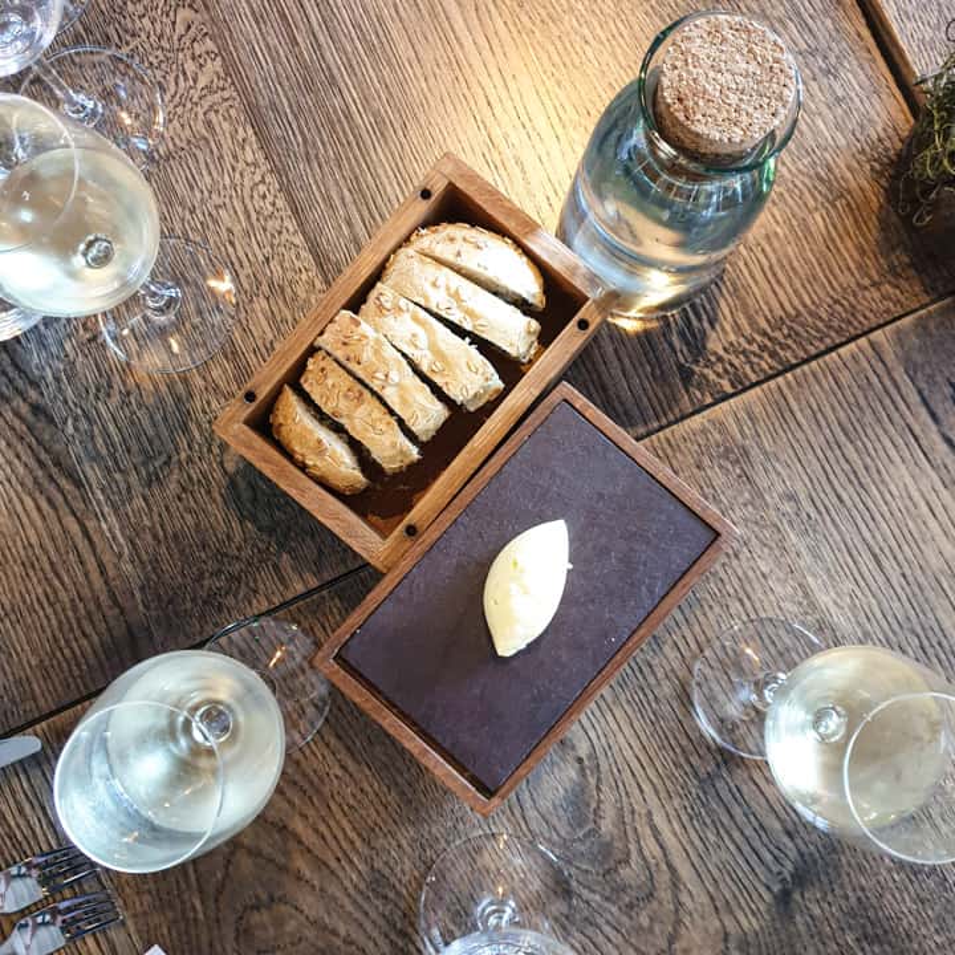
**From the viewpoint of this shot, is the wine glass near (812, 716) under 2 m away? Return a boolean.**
true

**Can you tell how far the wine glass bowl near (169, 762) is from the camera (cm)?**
75.7

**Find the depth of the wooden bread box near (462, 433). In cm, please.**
79.9

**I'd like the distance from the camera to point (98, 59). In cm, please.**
84.4

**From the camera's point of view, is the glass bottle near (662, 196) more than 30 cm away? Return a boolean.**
true

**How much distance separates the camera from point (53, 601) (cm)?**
82.0

